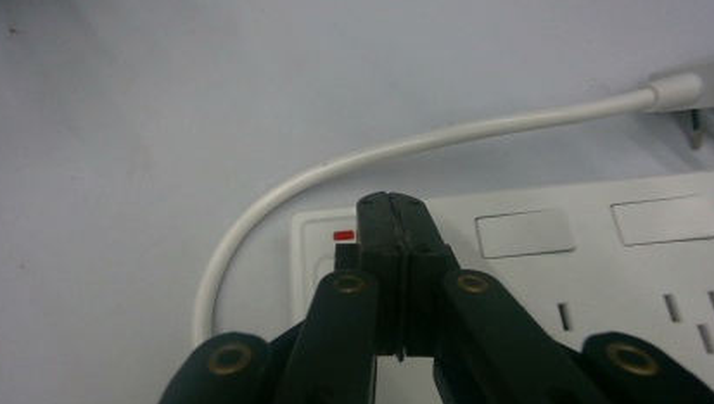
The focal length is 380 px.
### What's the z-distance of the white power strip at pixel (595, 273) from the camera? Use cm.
11.6 centimetres

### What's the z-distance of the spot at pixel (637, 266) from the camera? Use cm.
11.6 centimetres

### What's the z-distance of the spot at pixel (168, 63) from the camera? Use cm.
18.4 centimetres

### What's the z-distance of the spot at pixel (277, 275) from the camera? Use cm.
14.8 centimetres

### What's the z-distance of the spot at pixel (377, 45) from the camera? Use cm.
17.8 centimetres

